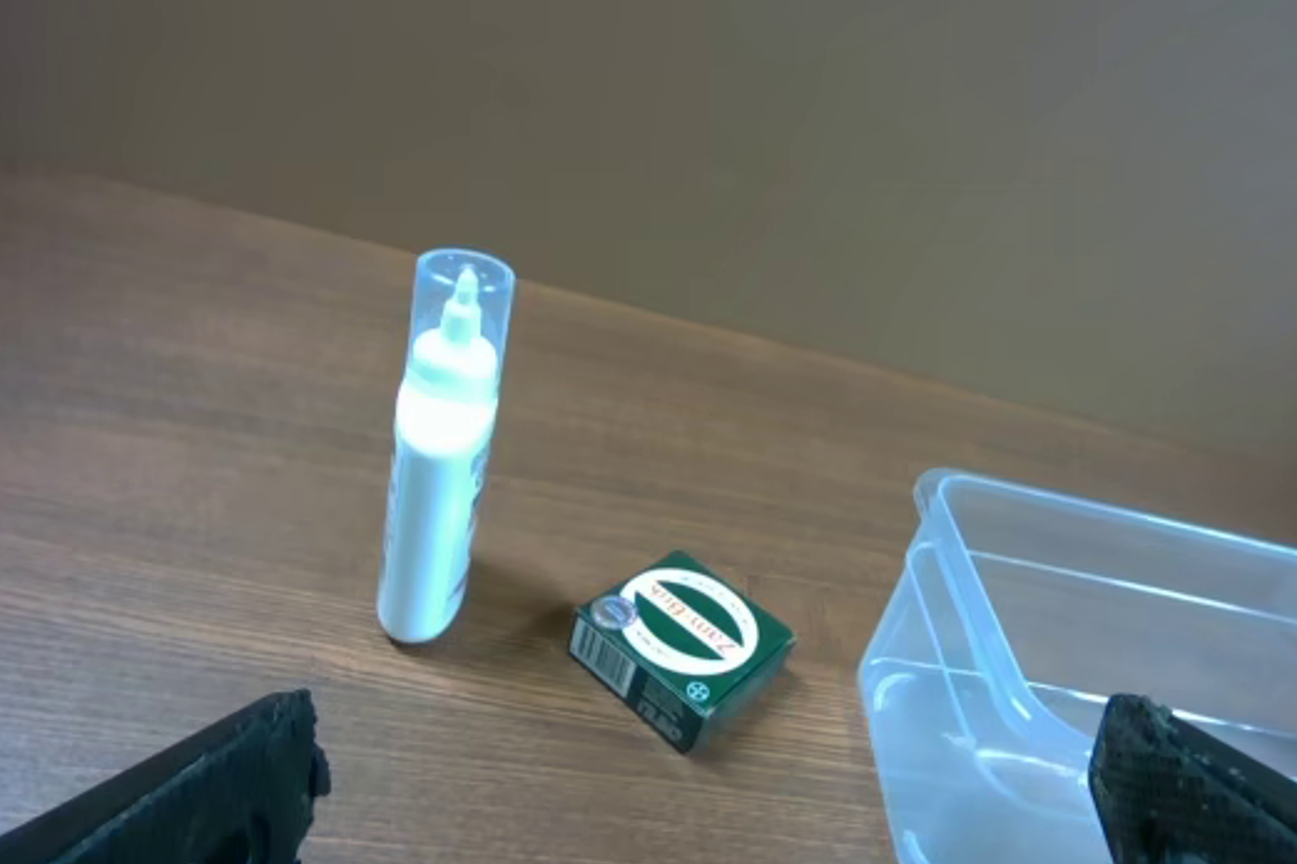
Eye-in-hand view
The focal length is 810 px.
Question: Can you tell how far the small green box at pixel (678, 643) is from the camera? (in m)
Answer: approximately 0.298 meters

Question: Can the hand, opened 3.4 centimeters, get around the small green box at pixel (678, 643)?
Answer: nope

